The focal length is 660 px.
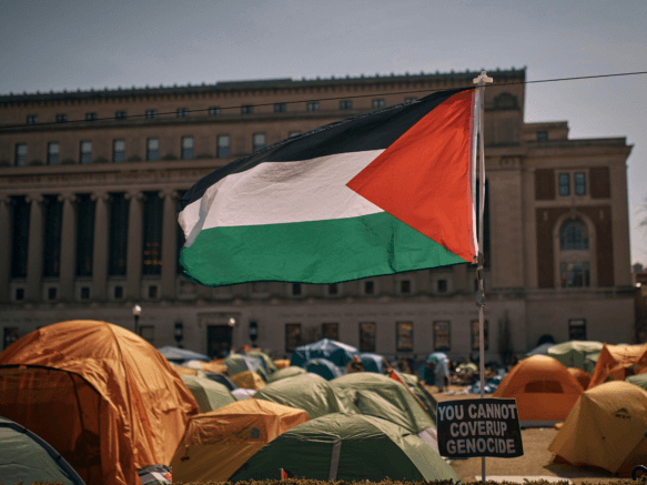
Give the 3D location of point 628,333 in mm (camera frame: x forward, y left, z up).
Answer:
(51421, -24121, -7194)

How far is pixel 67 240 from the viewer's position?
5900 cm

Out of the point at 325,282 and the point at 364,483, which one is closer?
the point at 364,483

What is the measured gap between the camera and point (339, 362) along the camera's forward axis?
35.2 m

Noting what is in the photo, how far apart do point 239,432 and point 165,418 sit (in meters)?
2.55

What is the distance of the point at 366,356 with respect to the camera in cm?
3410

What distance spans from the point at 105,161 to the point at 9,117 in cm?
1247

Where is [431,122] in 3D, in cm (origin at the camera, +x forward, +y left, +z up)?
(753, -123, 137)

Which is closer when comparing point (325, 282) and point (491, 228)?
point (325, 282)

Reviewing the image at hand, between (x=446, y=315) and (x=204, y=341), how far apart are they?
20385 millimetres

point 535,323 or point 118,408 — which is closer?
point 118,408

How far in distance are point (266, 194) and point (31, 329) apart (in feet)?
186

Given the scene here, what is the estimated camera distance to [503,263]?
53198mm

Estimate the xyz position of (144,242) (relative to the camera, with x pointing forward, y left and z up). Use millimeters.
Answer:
(59005, 15641, 3)

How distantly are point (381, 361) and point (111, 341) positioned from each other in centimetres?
2339

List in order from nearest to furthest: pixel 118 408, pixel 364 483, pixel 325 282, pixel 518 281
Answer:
pixel 364 483 < pixel 325 282 < pixel 118 408 < pixel 518 281

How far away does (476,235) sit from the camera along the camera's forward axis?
22.7 ft

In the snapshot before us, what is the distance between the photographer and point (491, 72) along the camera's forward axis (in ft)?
193

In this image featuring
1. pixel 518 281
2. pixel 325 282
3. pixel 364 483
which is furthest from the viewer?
pixel 518 281

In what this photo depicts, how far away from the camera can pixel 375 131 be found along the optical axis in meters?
7.76

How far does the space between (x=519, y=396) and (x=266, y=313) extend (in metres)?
38.0

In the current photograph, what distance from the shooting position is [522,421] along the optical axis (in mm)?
19568

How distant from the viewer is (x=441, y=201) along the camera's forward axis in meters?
7.26
